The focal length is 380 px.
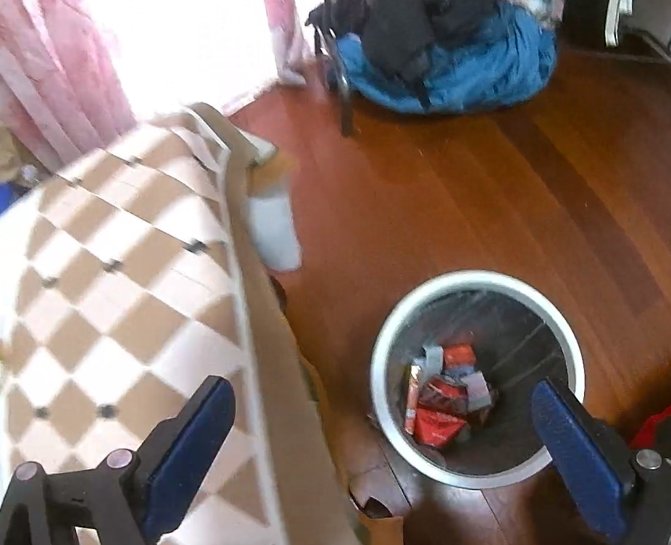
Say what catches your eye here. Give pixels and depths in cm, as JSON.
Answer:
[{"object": "crushed red can", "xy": [441, 407], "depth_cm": 52.6}, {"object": "checkered cloth", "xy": [118, 284], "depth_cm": 28.0}, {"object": "round white-rimmed trash bin", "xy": [507, 284], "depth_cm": 42.5}]

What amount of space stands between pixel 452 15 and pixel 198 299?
80.2 cm

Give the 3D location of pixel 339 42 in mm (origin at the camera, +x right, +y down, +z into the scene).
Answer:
(-6, -564, 812)

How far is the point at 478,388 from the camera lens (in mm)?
546

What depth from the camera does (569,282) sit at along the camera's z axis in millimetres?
692

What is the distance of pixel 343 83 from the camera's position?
80.3 centimetres

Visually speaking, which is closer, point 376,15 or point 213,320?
point 213,320

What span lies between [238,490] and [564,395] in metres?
0.202

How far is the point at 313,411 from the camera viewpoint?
25.4 cm

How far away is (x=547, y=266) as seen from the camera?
2.342ft

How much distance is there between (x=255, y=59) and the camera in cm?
89.9

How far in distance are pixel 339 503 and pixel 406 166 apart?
2.538 ft

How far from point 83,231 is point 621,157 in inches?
47.65

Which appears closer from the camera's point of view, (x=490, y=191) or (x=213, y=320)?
(x=213, y=320)

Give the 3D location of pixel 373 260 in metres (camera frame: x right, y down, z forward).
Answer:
(0.076, -0.025, 0.762)

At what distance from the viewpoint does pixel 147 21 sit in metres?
0.637

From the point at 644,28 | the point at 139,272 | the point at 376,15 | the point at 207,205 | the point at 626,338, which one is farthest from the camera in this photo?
the point at 644,28

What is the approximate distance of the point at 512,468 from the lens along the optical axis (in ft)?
1.143
